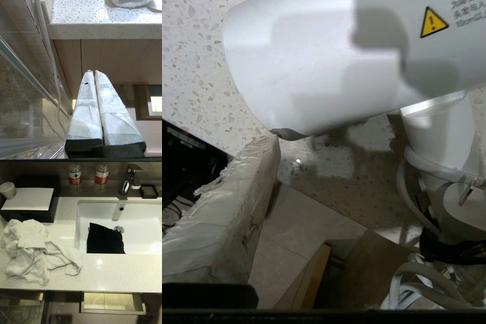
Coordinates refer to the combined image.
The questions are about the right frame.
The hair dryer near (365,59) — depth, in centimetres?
Approximately 10.5 cm.
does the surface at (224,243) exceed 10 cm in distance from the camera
No.
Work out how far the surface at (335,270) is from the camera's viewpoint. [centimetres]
Approximately 116.7 cm.
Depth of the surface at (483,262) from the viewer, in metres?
Approximately 0.145 m.
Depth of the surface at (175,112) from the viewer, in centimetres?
Approximately 21.1 cm.
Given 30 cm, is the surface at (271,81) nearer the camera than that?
Yes.
